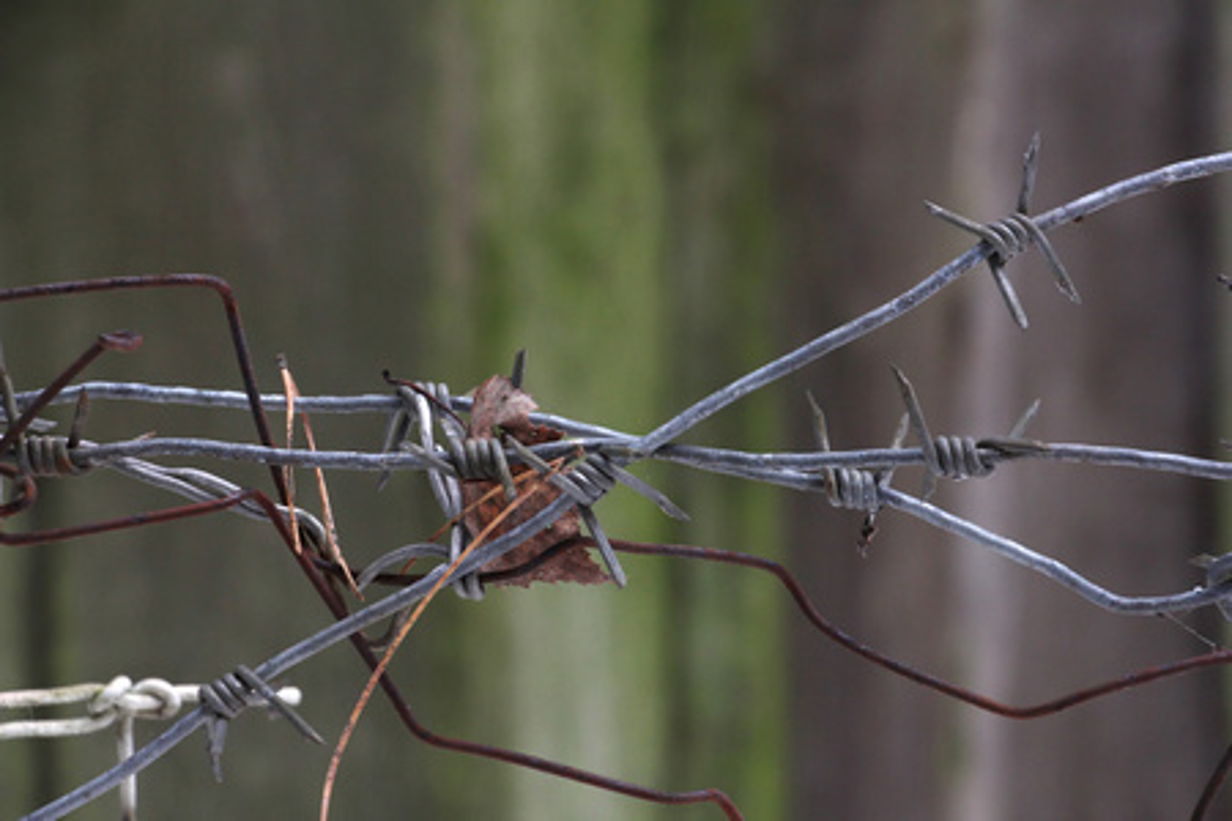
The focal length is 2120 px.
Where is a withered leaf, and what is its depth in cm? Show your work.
Position in the image: (529, 496)
Opposite edges: (485, 381), (551, 581)
Size in the image = sqrt((551 - 485)^2 + (581 - 381)^2) = 211 px
Physical size: about 3.9 cm
Depth = focal length * physical size / size in the image = 2120 * 3.9 / 211 = 39.2 cm
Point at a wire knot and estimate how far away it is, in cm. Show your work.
Position in the image: (1014, 239)
Opposite edges: (1025, 329), (1028, 146)
Size in the image = sqrt((1028 - 1025)^2 + (329 - 146)^2) = 183 px
Physical size: about 3.2 cm
Depth = focal length * physical size / size in the image = 2120 * 3.2 / 183 = 37.1 cm
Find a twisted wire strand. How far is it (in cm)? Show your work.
Position in the image: (450, 469)
Opposite edges: (425, 384), (480, 597)
Size in the image = sqrt((480 - 425)^2 + (597 - 384)^2) = 220 px
Physical size: about 4.1 cm
Depth = focal length * physical size / size in the image = 2120 * 4.1 / 220 = 39.5 cm
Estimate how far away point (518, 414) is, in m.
0.392
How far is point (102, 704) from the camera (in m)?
0.437
